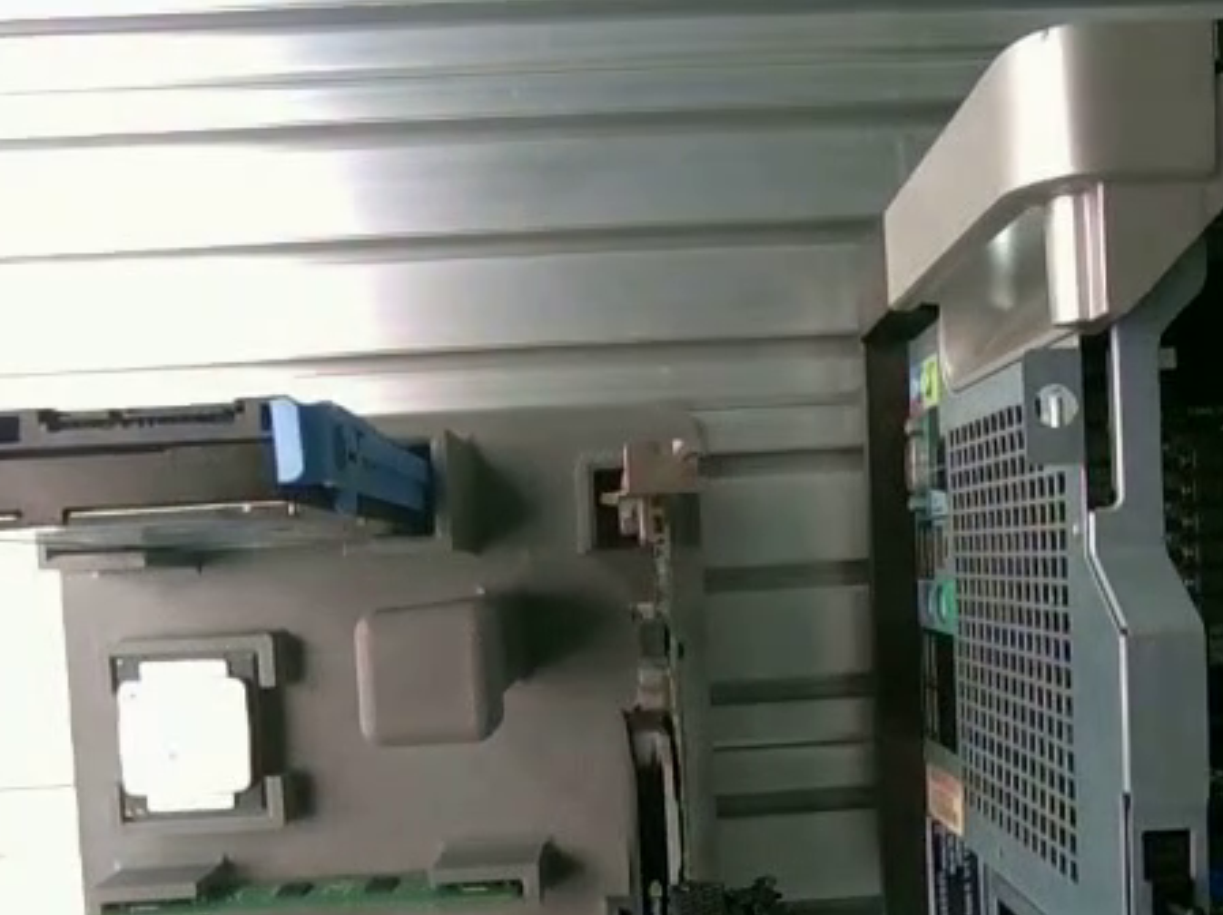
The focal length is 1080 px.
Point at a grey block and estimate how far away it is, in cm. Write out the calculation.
Position in the image: (429, 660)
Edges: (426, 603), (437, 742)
Size in pixels = sqrt((437 - 426)**2 + (742 - 603)**2) = 139 px
Physical size ~ 3.0 cm
Distance = focal length * physical size / size in pixels = 1080 * 3.0 / 139 = 23.3 cm
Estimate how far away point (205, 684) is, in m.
0.35
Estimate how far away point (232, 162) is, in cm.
36.6
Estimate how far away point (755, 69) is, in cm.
36.8
